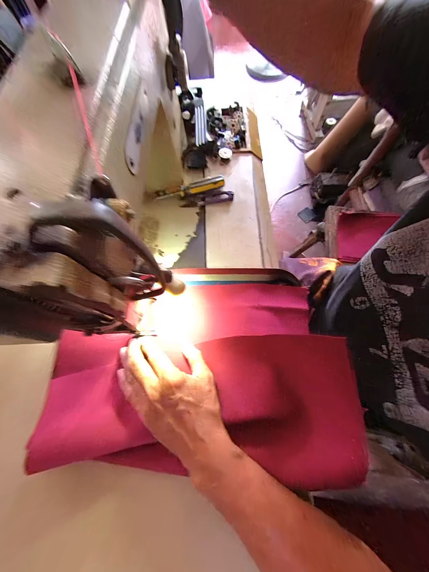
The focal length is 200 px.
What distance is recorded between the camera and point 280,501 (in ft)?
0.608

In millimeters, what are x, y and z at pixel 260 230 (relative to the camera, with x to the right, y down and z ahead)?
(80, -97, 347)

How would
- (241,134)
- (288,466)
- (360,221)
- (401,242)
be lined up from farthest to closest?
(360,221)
(241,134)
(401,242)
(288,466)

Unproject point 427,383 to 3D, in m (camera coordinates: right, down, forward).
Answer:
(0.241, 0.110, 0.225)

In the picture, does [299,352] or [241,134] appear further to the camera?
[241,134]

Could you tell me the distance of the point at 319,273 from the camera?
0.446 m

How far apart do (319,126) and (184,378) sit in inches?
80.82

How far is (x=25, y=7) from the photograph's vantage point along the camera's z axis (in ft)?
1.530

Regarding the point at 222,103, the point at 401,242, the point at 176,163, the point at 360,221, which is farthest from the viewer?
the point at 222,103

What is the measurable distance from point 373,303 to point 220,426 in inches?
10.57

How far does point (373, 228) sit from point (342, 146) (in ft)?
3.278

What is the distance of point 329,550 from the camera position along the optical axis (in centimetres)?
17.6

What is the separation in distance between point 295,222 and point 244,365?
1227 mm

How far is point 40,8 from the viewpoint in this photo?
51.8 centimetres

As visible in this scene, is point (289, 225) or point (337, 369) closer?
point (337, 369)

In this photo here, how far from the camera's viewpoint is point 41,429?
21.3cm

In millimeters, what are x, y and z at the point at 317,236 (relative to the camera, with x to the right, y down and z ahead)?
(425, -205, 821)

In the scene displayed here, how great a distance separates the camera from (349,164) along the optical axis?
1430 mm

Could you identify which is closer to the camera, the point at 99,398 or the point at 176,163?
the point at 99,398

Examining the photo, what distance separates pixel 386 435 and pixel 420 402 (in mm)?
65

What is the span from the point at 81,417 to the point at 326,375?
285mm

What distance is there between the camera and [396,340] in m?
0.265

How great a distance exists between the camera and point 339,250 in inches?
27.32
